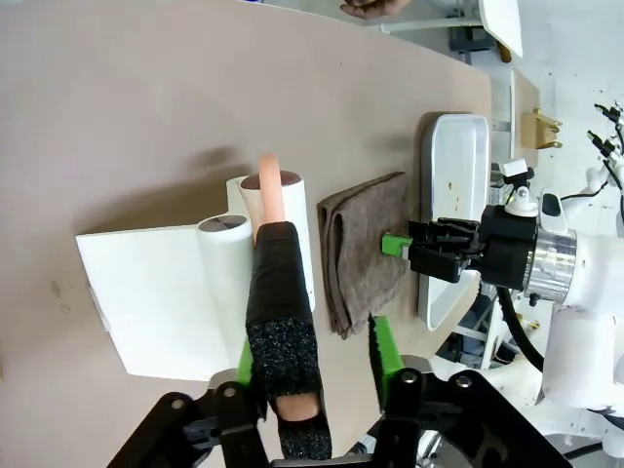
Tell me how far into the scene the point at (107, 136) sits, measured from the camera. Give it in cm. 17.4 centimeters or so.
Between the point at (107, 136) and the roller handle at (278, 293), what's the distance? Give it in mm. Roughly 151 millimeters in a straight line.
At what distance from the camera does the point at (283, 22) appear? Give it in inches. The camera is 9.9 inches from the point at (283, 22).
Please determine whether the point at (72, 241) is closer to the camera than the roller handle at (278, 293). no
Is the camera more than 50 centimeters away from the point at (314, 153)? no
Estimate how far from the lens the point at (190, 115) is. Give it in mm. Its depth is about 214 millimeters.
